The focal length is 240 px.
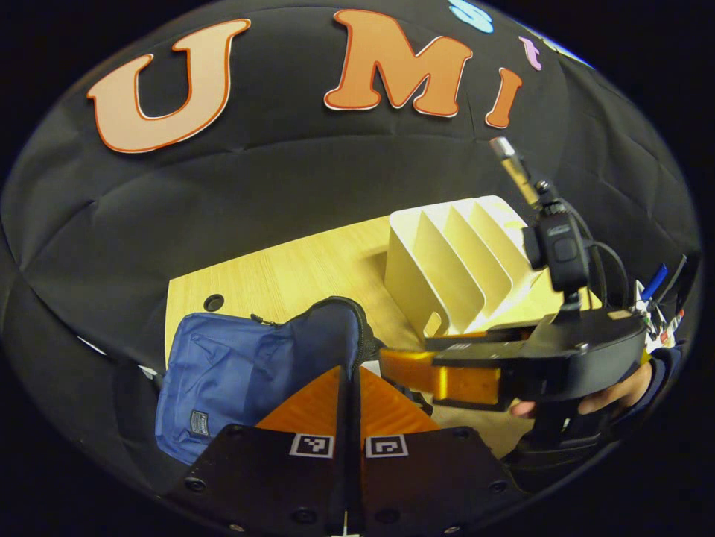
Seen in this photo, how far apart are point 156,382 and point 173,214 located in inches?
25.42

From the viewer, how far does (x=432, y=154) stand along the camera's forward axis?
0.596 meters

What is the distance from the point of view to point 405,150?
0.546m

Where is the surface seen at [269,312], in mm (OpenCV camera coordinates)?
(-199, 114, 505)

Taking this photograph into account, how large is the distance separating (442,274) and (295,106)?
484mm

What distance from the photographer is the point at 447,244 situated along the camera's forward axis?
1.413 ft

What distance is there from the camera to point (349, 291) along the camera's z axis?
1.836 feet

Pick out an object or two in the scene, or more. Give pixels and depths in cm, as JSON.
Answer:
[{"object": "blue schoolbag", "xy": [226, 373], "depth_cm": 29.3}, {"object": "wooden table", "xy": [285, 276], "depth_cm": 58.3}, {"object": "white bookshelf", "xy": [456, 261], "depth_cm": 42.2}]

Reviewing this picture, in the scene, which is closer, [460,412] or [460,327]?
[460,412]

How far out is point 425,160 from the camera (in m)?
0.608

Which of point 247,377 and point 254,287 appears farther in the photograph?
point 254,287

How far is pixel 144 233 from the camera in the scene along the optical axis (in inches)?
15.15

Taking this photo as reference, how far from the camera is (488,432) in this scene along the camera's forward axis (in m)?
0.301

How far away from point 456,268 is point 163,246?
67.2cm

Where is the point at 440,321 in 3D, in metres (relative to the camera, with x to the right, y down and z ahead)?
(0.143, 0.102, 0.380)

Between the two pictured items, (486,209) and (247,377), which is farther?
(486,209)

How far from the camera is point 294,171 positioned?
1.578 feet

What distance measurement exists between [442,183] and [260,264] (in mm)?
649
